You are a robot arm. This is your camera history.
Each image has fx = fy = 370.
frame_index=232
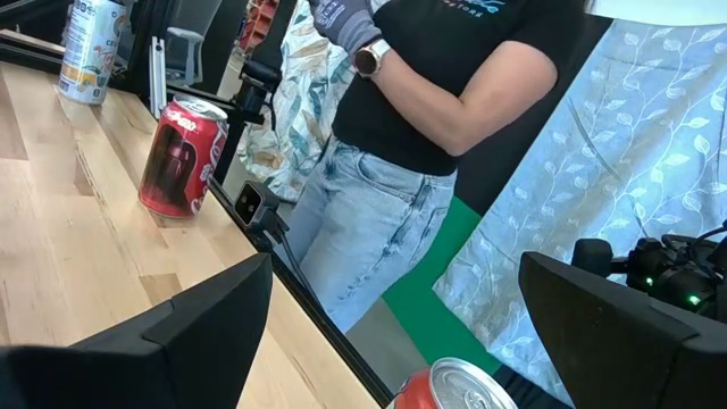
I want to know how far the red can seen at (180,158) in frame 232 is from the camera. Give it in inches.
14.8
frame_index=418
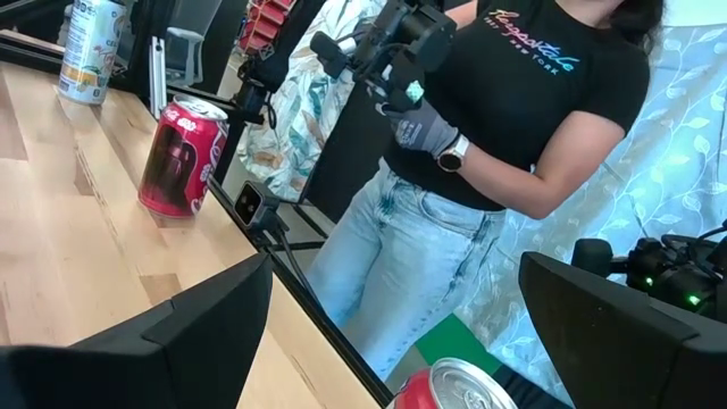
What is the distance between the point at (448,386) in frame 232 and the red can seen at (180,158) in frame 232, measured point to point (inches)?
13.0
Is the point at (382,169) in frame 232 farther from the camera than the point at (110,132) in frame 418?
Yes
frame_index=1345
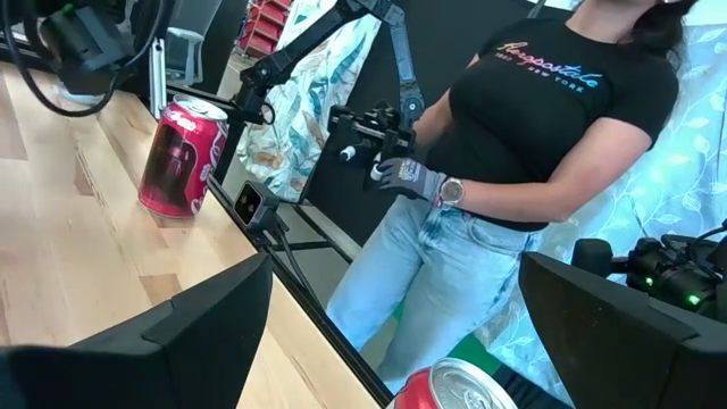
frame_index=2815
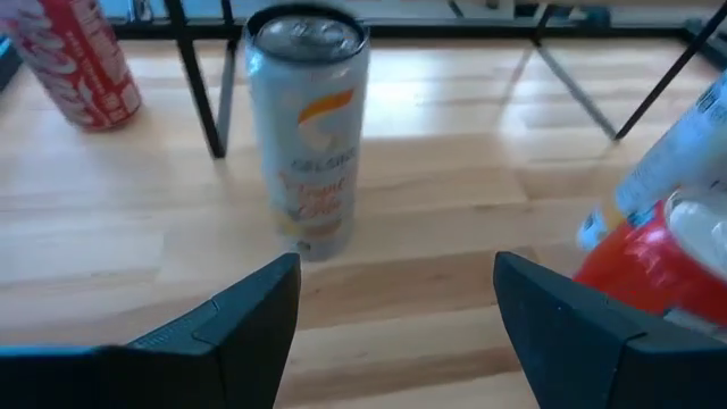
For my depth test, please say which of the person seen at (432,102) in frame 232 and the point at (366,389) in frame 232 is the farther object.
person seen at (432,102) in frame 232
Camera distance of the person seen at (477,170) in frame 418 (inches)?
22.5
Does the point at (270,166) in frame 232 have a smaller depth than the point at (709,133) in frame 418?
No
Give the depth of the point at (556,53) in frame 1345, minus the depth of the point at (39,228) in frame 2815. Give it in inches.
14.3
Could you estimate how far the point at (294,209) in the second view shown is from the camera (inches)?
100.1
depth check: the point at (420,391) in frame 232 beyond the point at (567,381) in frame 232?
Yes
